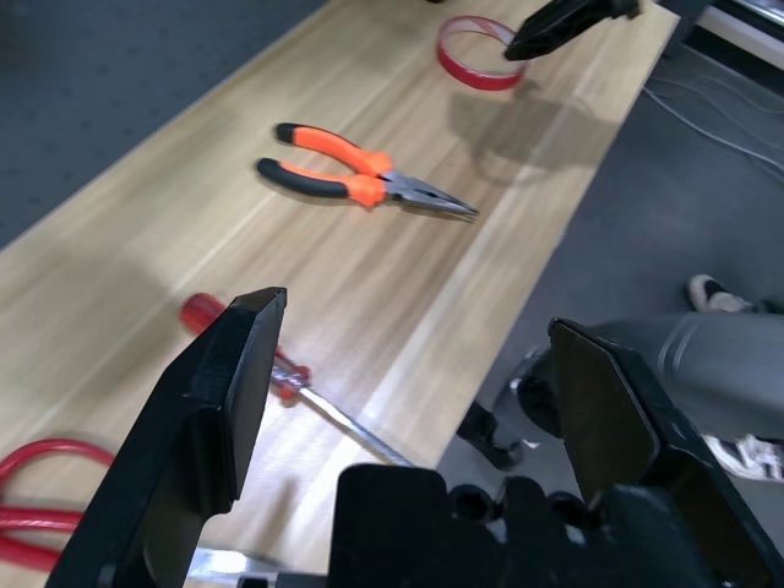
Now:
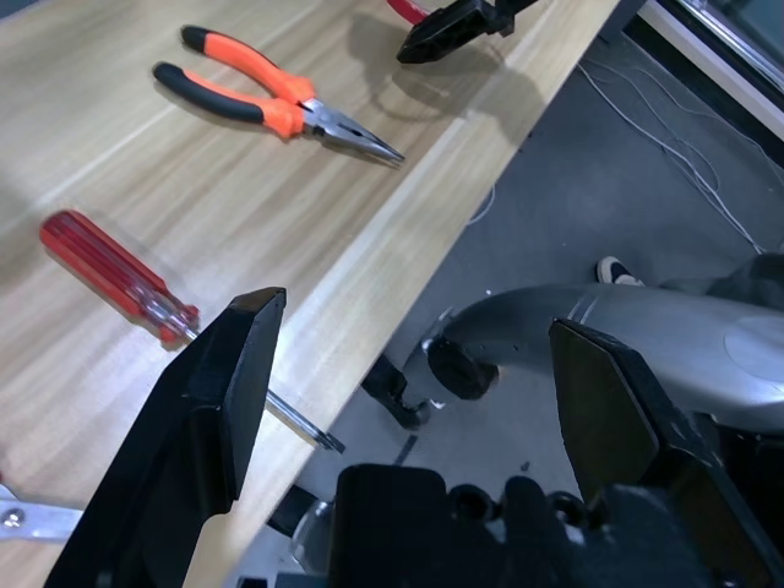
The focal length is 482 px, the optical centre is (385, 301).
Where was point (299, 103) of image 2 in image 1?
[378, 175]
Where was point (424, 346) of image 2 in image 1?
[512, 385]
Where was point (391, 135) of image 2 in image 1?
[463, 191]
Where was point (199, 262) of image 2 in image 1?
[305, 326]
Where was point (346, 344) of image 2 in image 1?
[442, 391]
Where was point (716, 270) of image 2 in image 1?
out of view
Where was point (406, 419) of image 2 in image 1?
[499, 460]
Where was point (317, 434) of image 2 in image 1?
hidden
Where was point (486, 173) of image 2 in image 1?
[558, 215]
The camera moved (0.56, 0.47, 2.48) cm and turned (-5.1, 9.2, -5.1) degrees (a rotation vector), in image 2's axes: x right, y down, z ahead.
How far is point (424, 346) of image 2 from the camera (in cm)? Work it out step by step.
Same point in image 1: (512, 385)
Lens distortion: small
Corrected for the turn = (512, 385) rotated by (5.1, -9.2, 5.1) degrees = (425, 347)
Disparity in x = 425 - 424 = 1 px, too small to triangulate
Depth ≈ 69.7 cm
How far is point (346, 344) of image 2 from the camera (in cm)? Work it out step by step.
Same point in image 1: (442, 391)
Lens distortion: small
Corrected for the turn = (442, 391) rotated by (5.1, -9.2, 5.1) degrees = (358, 348)
Disparity in x = 358 - 346 = 12 px
Pixels from centre = 358 - 385 = -27 px
Depth = (focal length * move right - pixels from centre * move ahead) / disparity = (482 * 0.56 - (-27) * 2.48) / 12 = (269.92 - (-66.96)) / 12 = 336.88 / 12 = 28.1 cm
